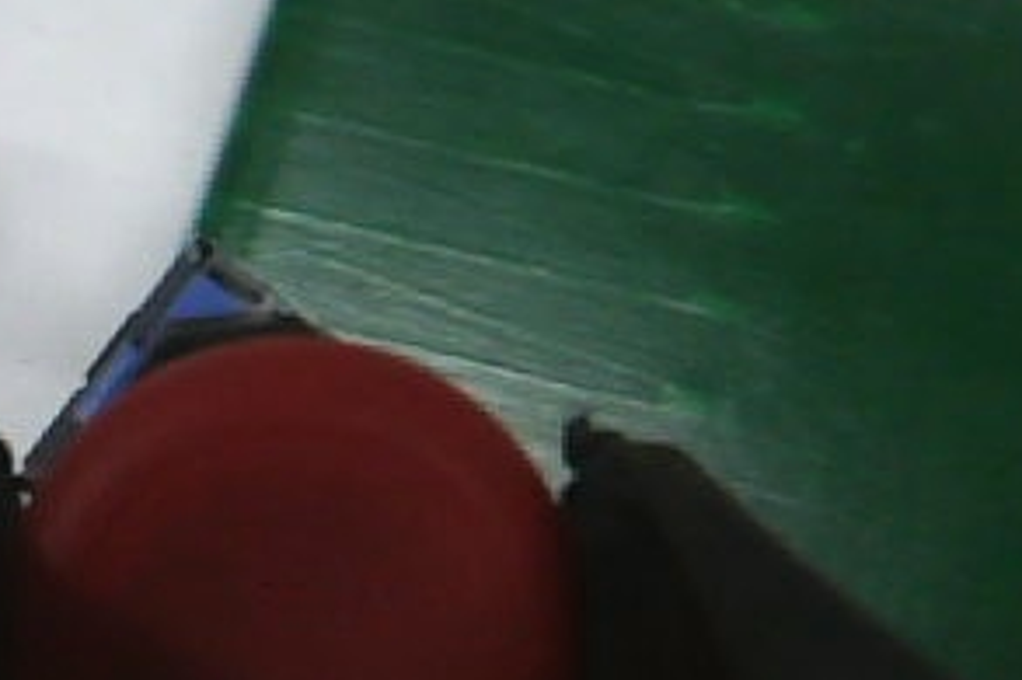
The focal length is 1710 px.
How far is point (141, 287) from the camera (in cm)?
31.0
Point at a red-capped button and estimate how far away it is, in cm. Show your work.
Pixel: (291, 667)
Edges: (15, 638), (573, 638)
Apparent size = 573 - 15 = 558 px
Actual size: about 3.8 cm
Distance from the camera = focal length * actual size / apparent size = 1710 * 3.8 / 558 = 11.6 cm
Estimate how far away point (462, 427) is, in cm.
11.8
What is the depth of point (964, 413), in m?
0.243
